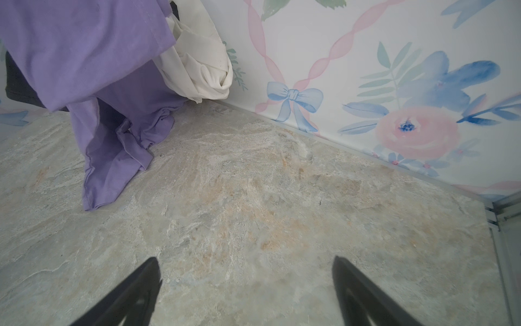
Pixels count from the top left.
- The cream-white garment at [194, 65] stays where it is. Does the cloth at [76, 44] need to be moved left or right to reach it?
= right
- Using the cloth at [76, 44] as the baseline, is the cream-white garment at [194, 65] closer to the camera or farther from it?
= farther
